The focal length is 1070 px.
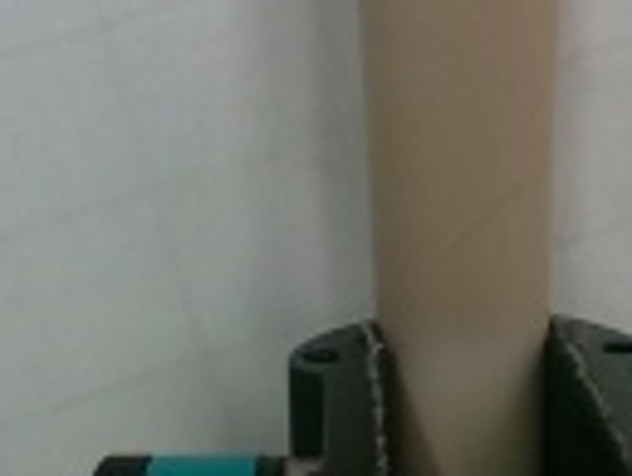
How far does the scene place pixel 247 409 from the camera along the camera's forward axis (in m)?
0.11

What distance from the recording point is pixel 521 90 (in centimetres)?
8.6

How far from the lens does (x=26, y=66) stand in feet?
0.40

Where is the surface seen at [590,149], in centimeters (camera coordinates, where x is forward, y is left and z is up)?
(11.6, -3.0, 0.9)

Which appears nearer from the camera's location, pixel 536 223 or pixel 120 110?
pixel 536 223

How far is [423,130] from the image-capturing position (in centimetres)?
8.6

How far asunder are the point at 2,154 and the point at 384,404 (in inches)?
2.23

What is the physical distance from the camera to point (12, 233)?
0.12 metres

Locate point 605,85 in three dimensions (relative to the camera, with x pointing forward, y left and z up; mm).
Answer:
(118, -32, 16)

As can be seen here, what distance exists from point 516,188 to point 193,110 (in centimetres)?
4.6

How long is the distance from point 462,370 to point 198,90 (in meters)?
0.05

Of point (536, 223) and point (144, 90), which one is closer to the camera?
point (536, 223)

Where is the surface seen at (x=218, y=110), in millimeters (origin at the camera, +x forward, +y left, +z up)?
(119, 11, 14)

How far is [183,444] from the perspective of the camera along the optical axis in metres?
0.11

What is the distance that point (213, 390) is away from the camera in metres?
0.11

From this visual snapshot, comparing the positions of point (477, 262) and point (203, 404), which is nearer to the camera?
point (477, 262)

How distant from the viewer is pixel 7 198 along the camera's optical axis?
0.12m

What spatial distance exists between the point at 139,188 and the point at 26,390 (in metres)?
0.03

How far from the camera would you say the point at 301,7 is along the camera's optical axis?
122 mm

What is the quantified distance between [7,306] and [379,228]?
47 mm
